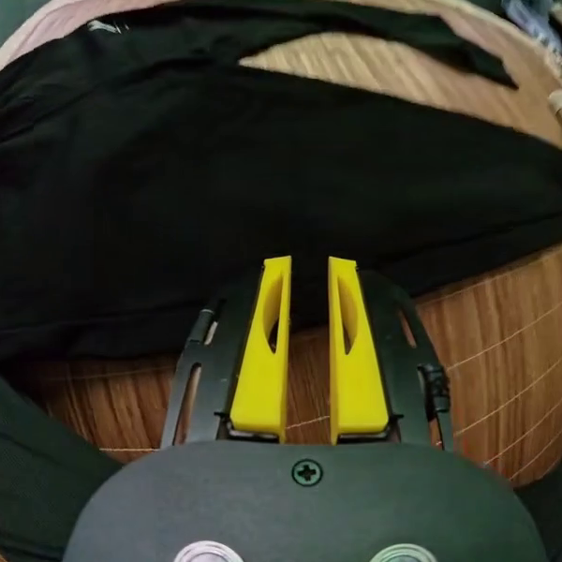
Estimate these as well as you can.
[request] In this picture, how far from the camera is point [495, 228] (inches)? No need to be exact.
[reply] 9 in
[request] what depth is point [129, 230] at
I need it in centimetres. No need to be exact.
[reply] 19 cm
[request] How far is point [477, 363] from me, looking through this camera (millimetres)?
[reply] 194 mm
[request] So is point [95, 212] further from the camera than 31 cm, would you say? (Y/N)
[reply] N
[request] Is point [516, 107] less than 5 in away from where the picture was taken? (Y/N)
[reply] N
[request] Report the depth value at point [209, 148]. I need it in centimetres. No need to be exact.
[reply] 21 cm
